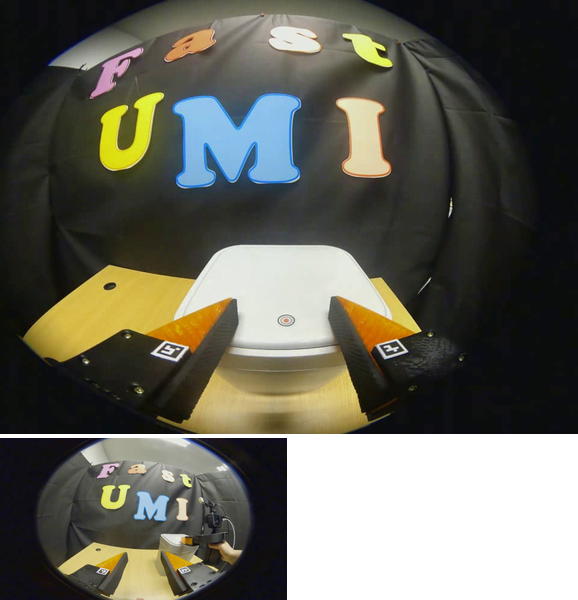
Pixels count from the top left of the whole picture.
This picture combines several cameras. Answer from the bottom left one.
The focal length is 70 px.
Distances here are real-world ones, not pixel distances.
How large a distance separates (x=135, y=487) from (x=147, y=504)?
0.266 metres

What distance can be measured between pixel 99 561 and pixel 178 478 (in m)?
1.371

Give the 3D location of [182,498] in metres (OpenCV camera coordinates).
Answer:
(0.482, -0.315, 0.756)

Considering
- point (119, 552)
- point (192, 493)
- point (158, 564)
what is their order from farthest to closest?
point (192, 493)
point (119, 552)
point (158, 564)

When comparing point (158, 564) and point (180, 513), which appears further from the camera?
point (180, 513)

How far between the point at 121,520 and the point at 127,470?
0.723 metres

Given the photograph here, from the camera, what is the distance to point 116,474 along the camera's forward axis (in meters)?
0.670

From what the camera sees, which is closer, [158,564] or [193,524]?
[158,564]

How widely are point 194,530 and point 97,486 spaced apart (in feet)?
4.571

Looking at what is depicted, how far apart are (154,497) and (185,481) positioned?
22.90 inches

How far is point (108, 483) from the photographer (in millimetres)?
670

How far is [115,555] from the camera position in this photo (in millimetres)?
554

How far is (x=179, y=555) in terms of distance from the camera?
0.955ft

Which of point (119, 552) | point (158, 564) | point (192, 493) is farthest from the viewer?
point (192, 493)

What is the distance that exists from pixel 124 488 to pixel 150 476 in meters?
0.370

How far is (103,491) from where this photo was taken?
669 millimetres

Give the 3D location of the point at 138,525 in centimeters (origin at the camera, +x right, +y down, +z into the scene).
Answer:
(-5.5, 5.1, 75.1)

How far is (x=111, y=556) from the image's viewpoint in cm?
51.9

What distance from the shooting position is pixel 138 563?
0.492 m

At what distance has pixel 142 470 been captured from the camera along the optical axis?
2.307ft

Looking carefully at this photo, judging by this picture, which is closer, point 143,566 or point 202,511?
point 143,566

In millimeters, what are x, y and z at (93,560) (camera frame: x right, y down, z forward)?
(-398, 356, 385)

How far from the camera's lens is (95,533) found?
690 millimetres
